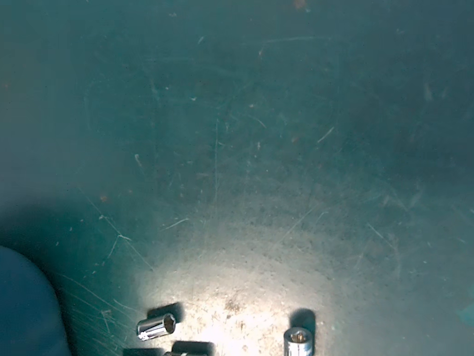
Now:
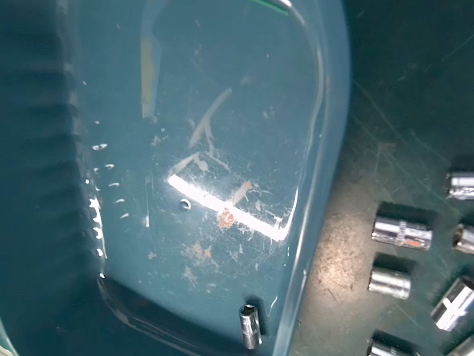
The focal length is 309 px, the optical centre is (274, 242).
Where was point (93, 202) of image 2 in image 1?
out of view
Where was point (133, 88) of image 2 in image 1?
out of view
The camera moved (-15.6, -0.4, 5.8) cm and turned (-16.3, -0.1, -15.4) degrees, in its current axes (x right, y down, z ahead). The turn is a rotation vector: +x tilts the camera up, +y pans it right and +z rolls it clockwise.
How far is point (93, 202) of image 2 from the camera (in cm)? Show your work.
Match in image 1: out of view, so can't triangulate
Depth ≈ 20.1 cm
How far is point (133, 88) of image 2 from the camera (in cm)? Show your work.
Match in image 1: out of view, so can't triangulate
Depth ≈ 16.0 cm
